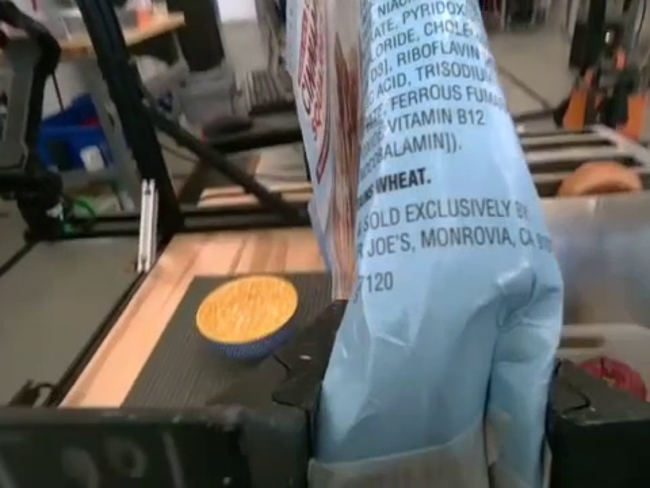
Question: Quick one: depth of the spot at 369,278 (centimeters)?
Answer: 7.0

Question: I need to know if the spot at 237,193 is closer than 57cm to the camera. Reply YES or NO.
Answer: NO

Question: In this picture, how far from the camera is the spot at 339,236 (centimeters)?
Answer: 12.1

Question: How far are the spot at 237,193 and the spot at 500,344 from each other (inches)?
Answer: 35.6

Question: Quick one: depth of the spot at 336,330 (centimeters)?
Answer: 8.8

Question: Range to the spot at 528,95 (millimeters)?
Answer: 3506

